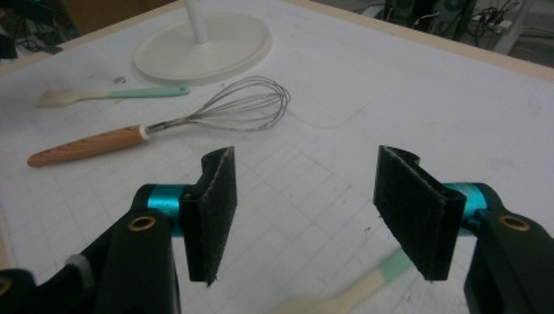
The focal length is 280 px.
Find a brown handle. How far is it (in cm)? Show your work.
Pixel: (127, 136)
Opposite edges: (27, 162), (142, 133)
Size in pixels = √((142 - 27)² + (162 - 133)²) = 119 px
Real size ≈ 12.0 cm
Depth = focal length × real size / size in pixels = 280 × 12.0 / 119 = 28.2 cm
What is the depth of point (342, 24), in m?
0.456
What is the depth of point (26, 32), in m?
1.900
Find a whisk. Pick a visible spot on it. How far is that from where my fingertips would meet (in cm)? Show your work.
Where the fingertips would meet: pixel (299, 172), depth ≈ 11.2 cm
Whisk: pixel (247, 107), depth ≈ 33.0 cm
Ahead = object depth - fingertip depth = 33.0 - 11.2 = 21.8 cm
Right of the fingertips ≈ -4.3 cm
Down from the fingertips ≈ -6.2 cm
Total distance = √(ahead² + right² + down²) = √(21.8² + (-4.3)² + (-6.2)²) = 23.1 cm
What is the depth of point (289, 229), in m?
0.221
